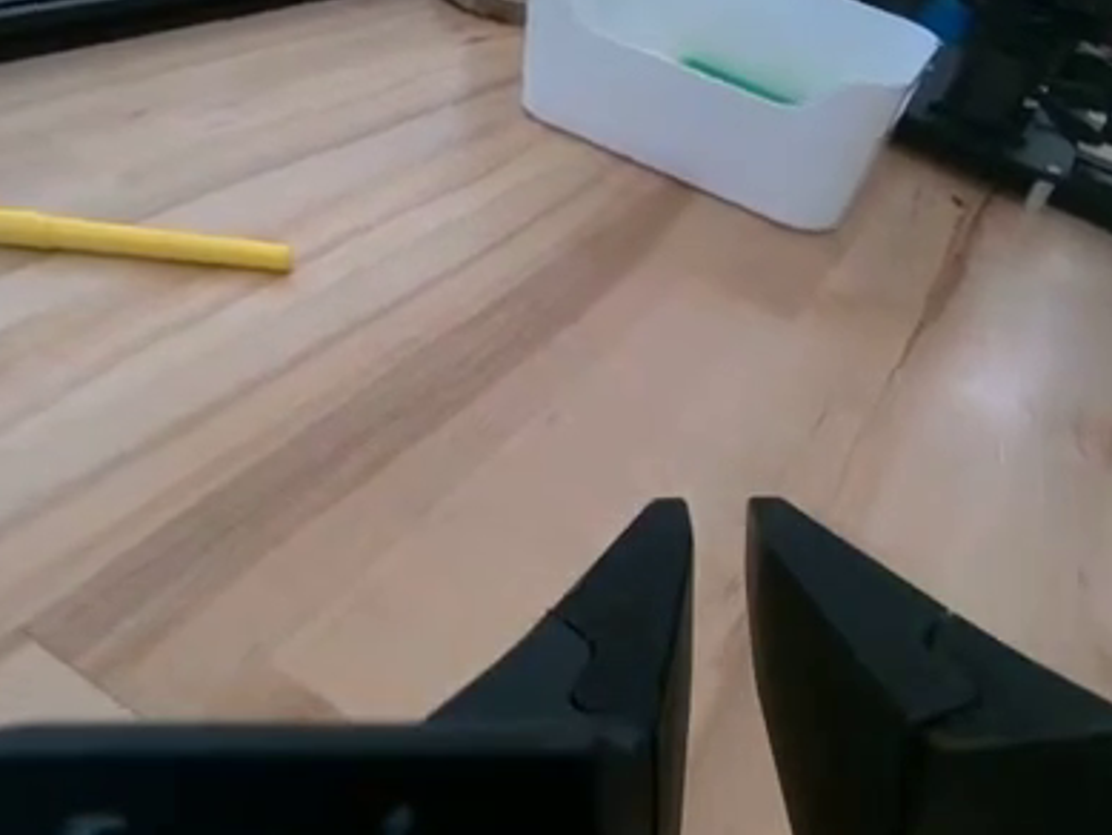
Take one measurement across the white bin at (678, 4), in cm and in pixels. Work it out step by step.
Physical size ≈ 18.0 cm
Edge pixels: (531, 3), (883, 136)
Size in the image = sqrt((883 - 531)^2 + (136 - 3)^2) = 376 px
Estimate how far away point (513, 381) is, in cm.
31.4
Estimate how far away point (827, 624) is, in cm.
7.4
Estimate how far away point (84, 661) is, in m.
0.202
